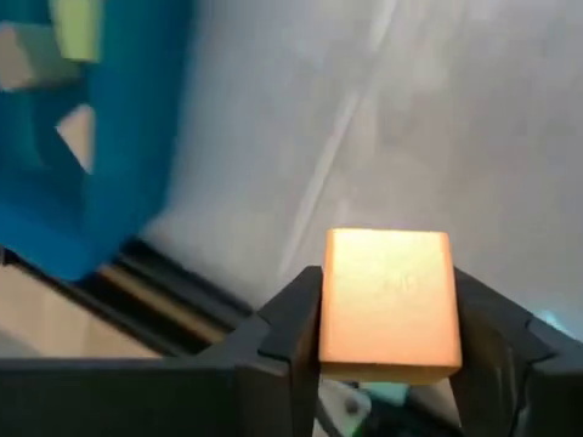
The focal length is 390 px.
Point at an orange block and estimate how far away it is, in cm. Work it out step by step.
Pixel: (388, 301)
Edges: (388, 381), (395, 231)
Size in the image = sqrt((395 - 388)**2 + (381 - 231)**2) = 150 px
True size ~ 3.3 cm
Depth = focal length * true size / size in the image = 390 * 3.3 / 150 = 8.6 cm
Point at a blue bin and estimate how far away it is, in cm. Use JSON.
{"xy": [103, 170], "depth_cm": 18.1}
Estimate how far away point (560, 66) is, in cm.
16.5
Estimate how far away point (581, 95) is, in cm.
16.7
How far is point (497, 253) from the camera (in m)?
0.202
